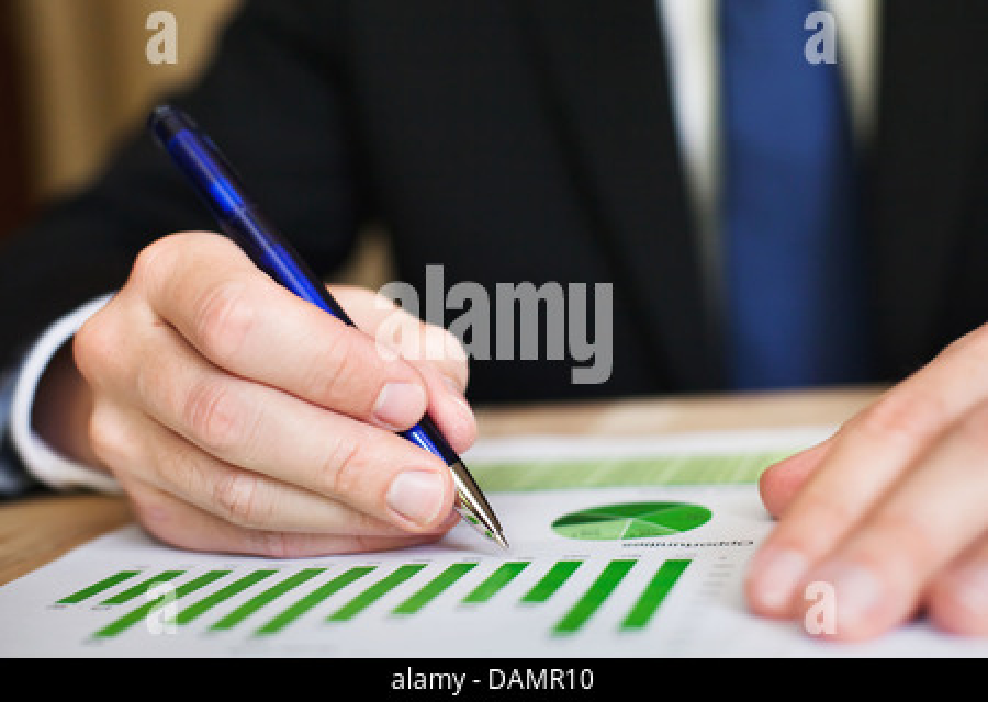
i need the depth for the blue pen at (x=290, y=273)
13.8 inches
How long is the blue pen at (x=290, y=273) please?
5.0 inches
